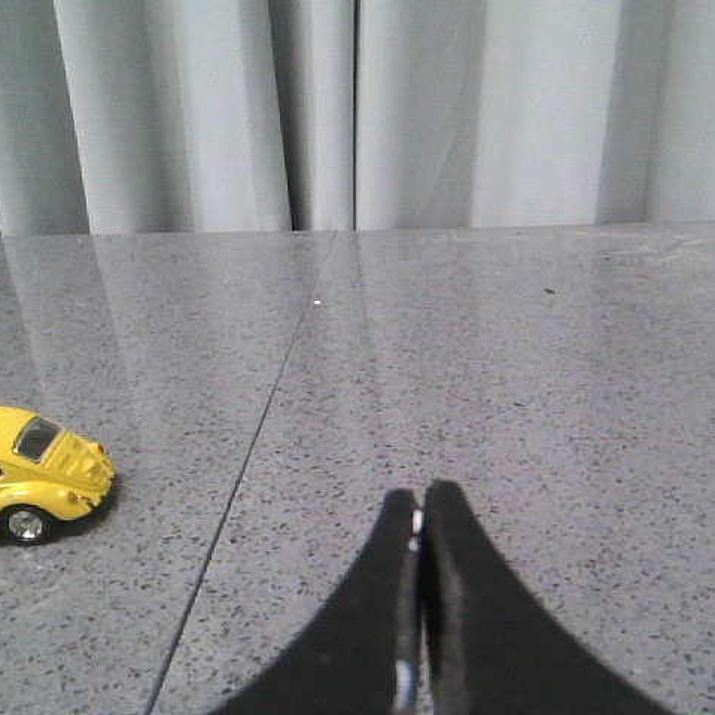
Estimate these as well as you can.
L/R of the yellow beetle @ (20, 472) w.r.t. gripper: left
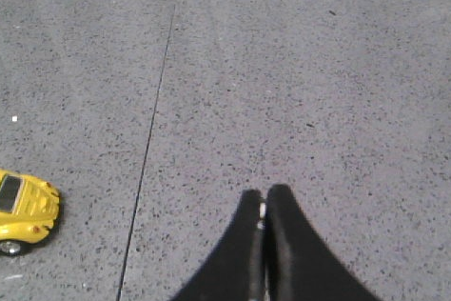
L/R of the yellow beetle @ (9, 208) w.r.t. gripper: left
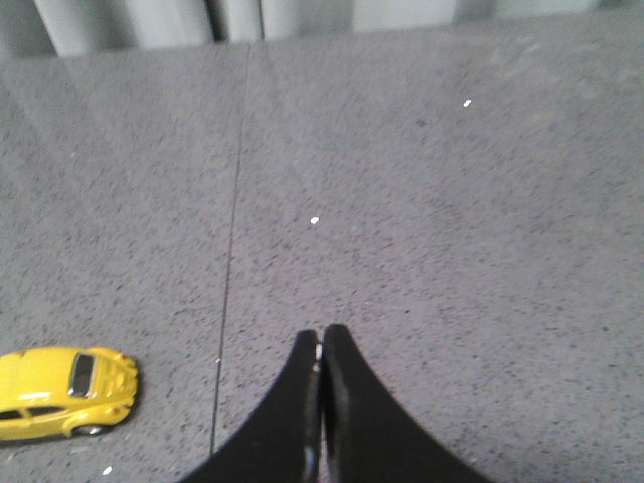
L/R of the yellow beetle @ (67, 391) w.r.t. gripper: left
